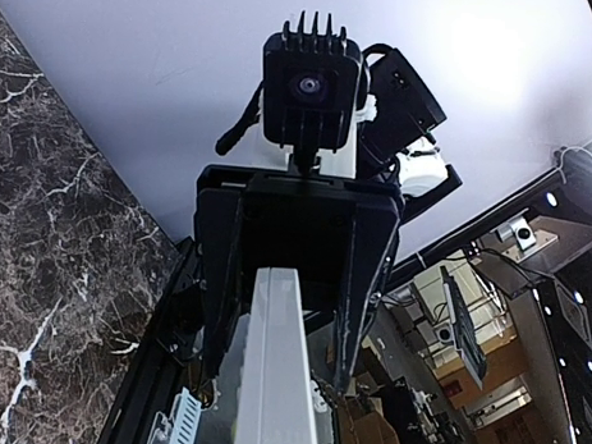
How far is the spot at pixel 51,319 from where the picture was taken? 412 mm.
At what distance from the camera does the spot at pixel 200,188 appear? 213 mm.
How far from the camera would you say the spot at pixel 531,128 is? 757 mm.
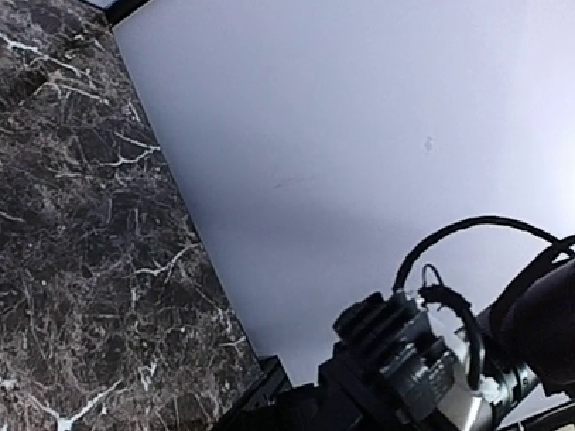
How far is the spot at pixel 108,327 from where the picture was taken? 494 mm.
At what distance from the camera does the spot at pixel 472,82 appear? 713 mm.
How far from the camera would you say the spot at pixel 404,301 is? 147 mm.
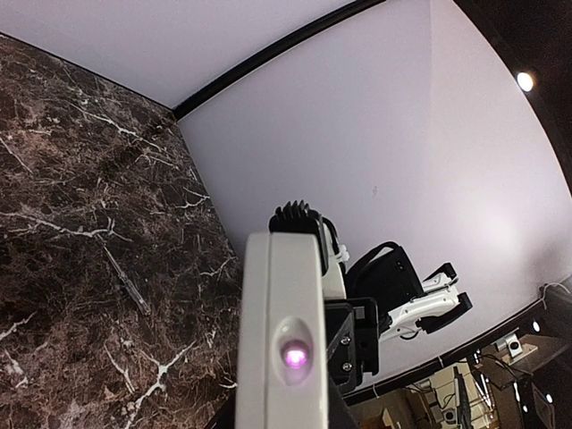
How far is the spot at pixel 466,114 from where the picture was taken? 690 mm.
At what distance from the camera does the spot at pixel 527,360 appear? 545 mm.
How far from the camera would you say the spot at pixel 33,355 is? 220 mm.
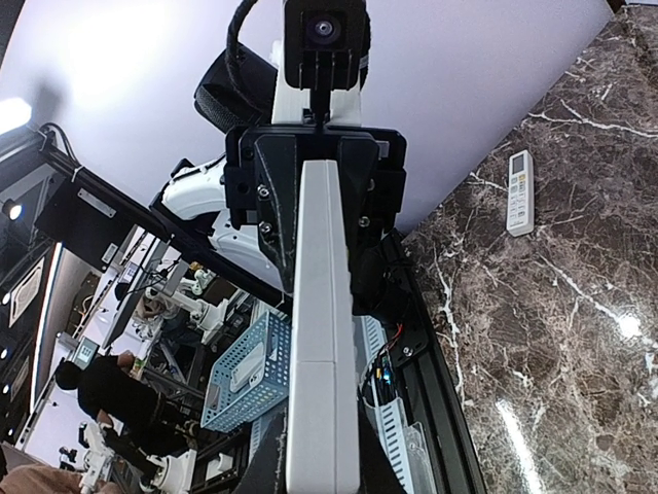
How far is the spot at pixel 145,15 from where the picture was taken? 466 mm.
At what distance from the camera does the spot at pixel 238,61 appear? 215 mm.
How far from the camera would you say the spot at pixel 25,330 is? 3870 mm.
